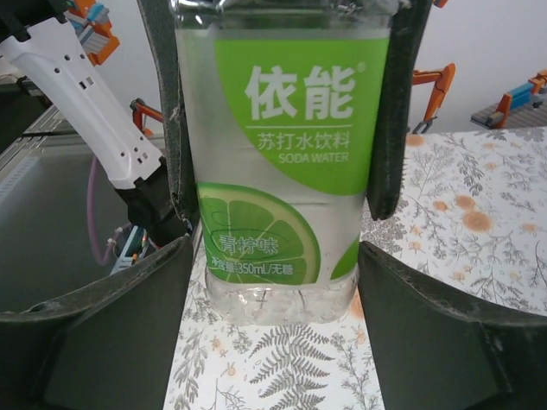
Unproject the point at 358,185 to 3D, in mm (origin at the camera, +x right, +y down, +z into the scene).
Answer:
(24, -6, 96)

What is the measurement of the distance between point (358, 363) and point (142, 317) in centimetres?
35.9

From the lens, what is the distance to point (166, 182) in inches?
18.98

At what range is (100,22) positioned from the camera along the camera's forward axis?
0.556m

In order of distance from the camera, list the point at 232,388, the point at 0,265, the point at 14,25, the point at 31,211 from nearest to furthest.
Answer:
1. the point at 14,25
2. the point at 232,388
3. the point at 0,265
4. the point at 31,211

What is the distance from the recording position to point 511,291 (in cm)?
42.4

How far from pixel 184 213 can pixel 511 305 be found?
0.456 meters

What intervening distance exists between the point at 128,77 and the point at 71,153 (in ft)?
0.840

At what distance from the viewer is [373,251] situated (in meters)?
0.127

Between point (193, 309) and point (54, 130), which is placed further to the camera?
point (54, 130)

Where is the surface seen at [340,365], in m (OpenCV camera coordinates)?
(0.077, 0.187, 0.393)

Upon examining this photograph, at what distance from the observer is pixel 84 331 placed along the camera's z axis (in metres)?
0.068

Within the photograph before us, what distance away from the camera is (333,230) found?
10.2cm

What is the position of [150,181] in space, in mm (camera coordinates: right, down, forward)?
(-167, -32, 463)

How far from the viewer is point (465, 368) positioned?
63 mm

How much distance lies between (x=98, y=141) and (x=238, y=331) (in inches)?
11.48

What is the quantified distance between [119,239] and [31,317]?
570 millimetres

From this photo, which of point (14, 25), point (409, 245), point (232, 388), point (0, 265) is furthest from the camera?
point (0, 265)

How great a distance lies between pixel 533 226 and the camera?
48.4 cm

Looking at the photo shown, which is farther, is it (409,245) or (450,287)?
(409,245)

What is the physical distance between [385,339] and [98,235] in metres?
0.603

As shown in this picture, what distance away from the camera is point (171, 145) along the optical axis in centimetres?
9.9

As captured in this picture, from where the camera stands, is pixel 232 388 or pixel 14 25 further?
pixel 232 388
